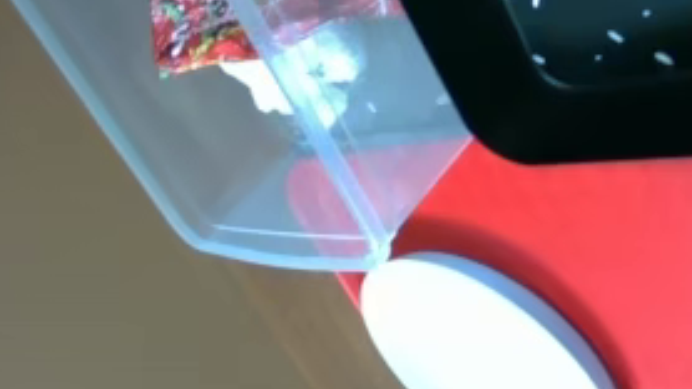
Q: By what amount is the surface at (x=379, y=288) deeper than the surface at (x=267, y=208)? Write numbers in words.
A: eighty-seven millimetres
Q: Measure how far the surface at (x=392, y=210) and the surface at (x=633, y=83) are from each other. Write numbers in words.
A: one hundred three millimetres
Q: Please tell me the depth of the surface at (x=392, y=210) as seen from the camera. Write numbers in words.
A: three hundred nineteen millimetres
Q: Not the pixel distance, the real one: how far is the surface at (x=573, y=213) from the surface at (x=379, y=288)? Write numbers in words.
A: one hundred sixty-seven millimetres
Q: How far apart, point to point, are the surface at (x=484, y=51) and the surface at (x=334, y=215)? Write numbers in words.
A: one hundred one millimetres
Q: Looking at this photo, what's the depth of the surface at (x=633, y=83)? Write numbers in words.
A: three hundred eighteen millimetres
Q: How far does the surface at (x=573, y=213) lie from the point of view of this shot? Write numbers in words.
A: three hundred eighty-seven millimetres
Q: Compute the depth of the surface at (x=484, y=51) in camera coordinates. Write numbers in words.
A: three hundred thirty-five millimetres
